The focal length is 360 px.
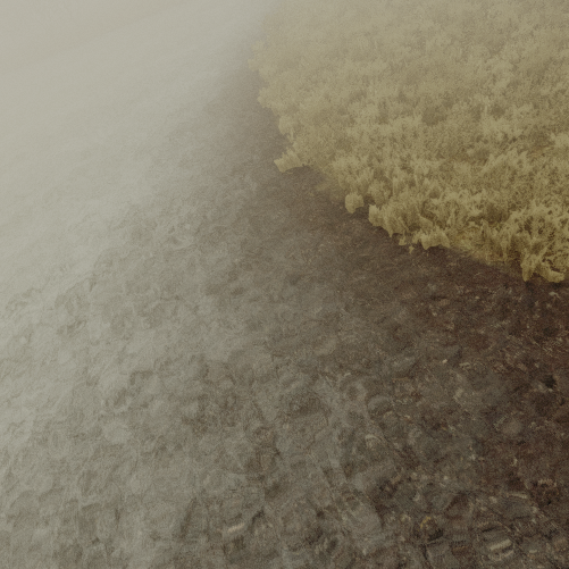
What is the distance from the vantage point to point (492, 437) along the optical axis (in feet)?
10.7

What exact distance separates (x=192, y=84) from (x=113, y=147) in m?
3.82

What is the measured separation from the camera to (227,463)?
379 cm

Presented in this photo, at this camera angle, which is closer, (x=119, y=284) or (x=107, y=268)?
(x=119, y=284)

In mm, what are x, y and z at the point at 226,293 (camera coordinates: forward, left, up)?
(5350, 861, -127)

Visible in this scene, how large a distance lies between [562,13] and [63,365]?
11769 millimetres

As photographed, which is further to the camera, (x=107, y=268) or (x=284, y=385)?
(x=107, y=268)

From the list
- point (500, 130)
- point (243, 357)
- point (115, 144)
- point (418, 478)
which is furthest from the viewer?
point (115, 144)

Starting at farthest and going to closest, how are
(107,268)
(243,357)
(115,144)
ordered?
(115,144) → (107,268) → (243,357)

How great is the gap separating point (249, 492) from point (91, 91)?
19284mm

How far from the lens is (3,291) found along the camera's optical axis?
7.26 meters

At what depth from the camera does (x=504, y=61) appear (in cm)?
680

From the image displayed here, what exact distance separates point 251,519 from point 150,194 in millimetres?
6823

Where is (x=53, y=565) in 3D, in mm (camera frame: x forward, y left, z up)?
(3646, 2297, -2783)

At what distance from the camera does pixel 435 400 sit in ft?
11.8

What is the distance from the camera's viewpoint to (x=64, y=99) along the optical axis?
1732cm

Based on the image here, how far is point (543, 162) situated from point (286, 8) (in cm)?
1257

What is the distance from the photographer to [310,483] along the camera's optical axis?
3.46 meters

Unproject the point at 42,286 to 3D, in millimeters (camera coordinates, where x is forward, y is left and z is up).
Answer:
(6946, 4702, -36)

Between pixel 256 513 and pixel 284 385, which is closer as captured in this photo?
pixel 256 513

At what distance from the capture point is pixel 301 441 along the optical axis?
3722mm

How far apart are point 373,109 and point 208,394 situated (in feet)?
18.2

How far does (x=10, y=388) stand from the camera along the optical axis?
5397 millimetres
